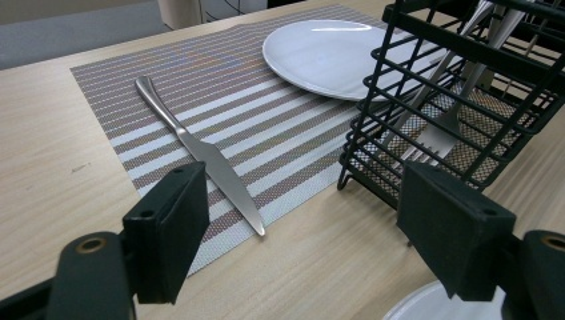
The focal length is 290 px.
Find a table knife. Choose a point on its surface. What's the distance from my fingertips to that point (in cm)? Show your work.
Where the fingertips would meet: pixel (306, 179), depth ≈ 11.4 cm
Table knife: pixel (201, 152), depth ≈ 23.8 cm
Ahead = object depth - fingertip depth = 23.8 - 11.4 = 12.4 cm
Right of the fingertips ≈ -7.5 cm
Down from the fingertips ≈ -1.4 cm
Straight-line distance = √(ahead² + right² + down²) = √(12.4² + (-7.5)² + (-1.4)²) = 14.6 cm
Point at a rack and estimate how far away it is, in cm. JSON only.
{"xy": [468, 80], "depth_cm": 18.4}
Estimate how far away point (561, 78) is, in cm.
9.6
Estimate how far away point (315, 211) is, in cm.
21.2
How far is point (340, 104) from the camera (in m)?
0.31
